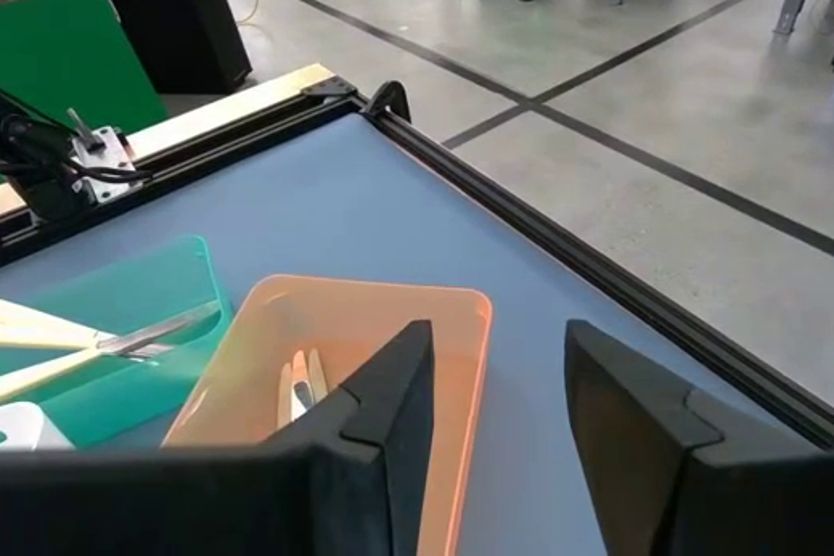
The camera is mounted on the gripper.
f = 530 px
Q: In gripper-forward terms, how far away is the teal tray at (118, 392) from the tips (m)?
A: 0.221 m
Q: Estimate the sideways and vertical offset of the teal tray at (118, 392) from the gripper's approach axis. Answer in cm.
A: 24.6 cm left, 16.2 cm down
